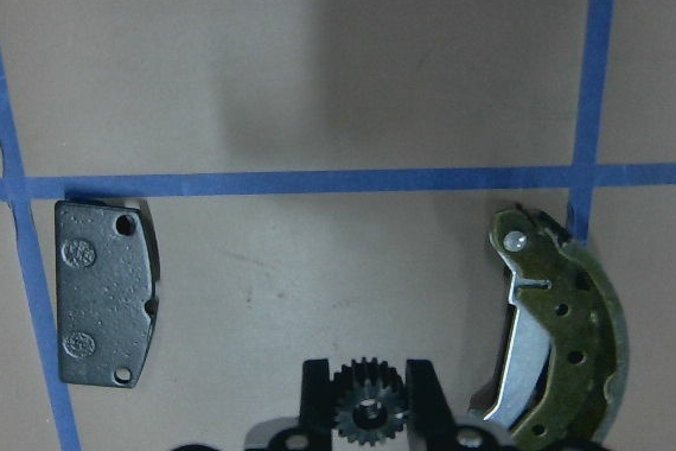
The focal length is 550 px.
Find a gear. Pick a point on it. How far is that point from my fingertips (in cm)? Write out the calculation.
Where the fingertips would meet: at (367, 394), depth ~ 16.0 cm
Gear: at (372, 407), depth ~ 13.7 cm
Forward = object depth - fingertip depth = 13.7 - 16.0 = -2.3 cm
Right of the fingertips ~ 0.0 cm
Down from the fingertips ~ -0.5 cm
Total distance = sqrt(forward**2 + right**2 + down**2) = sqrt((-2.3)**2 + 0.0**2 + (-0.5)**2) = 2.4 cm
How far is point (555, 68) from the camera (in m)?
0.222
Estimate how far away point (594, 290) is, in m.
0.225
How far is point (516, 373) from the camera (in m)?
0.253
